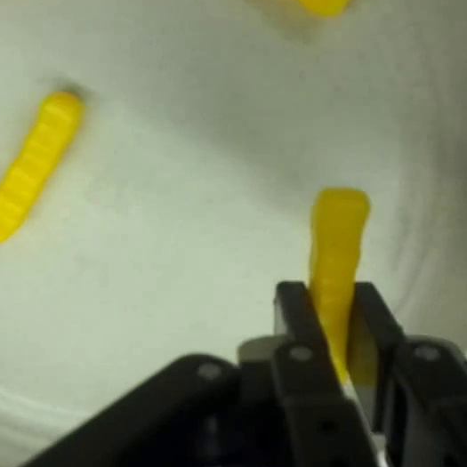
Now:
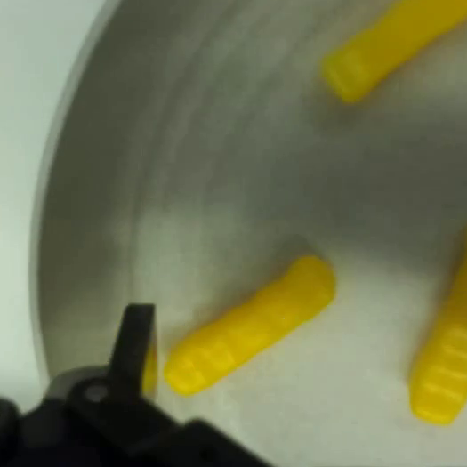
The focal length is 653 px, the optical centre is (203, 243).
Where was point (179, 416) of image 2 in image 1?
out of view
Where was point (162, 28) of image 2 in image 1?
out of view
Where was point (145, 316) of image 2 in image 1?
on the gripper
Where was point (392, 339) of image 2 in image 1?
out of view
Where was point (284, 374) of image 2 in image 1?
out of view
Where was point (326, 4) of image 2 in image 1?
out of view
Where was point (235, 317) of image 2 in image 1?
out of view
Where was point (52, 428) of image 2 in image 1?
on the gripper
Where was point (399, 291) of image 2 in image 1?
out of view
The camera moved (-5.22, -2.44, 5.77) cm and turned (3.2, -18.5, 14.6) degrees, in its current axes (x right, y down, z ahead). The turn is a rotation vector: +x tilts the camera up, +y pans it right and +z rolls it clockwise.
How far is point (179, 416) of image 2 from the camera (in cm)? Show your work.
Same point in image 1: out of view, so can't triangulate
Depth by eye ≈ 18.7 cm
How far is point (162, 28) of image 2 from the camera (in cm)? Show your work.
Same point in image 1: out of view, so can't triangulate
Depth by eye ≈ 15.2 cm
